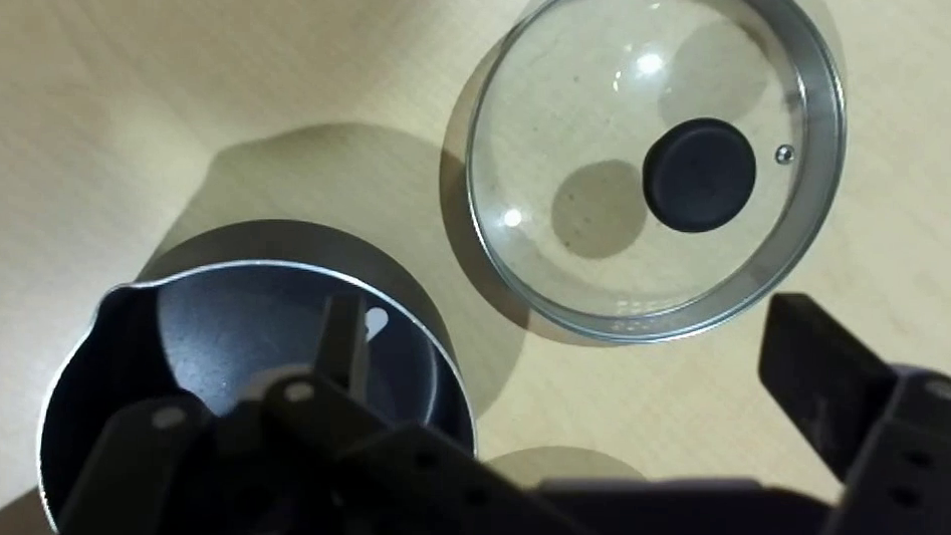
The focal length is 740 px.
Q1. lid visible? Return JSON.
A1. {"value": true}

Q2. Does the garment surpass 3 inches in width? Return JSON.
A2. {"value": null}

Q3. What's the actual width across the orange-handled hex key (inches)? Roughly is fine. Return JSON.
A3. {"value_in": null}

